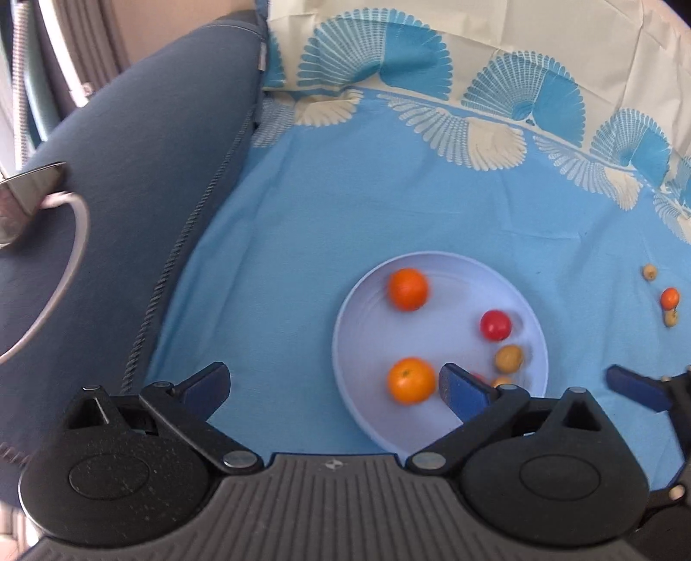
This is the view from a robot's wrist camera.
(1) Width across the small orange fruit @ x=411, y=380, please. Report lengths in centimeters. Leave out the unit.
Solution: 3.6
(2) Along the viewing direction, how far away is the small orange fruit @ x=411, y=380, in centimeters? Leave out the unit.
Solution: 22.1
(3) hey which is further back, the blue cloth @ x=327, y=203 or the red tomato @ x=495, y=324
Solution: blue cloth
(4) Find the depth of the plate. Report lengths in centimeters. Leave out the unit.
Solution: 26.5
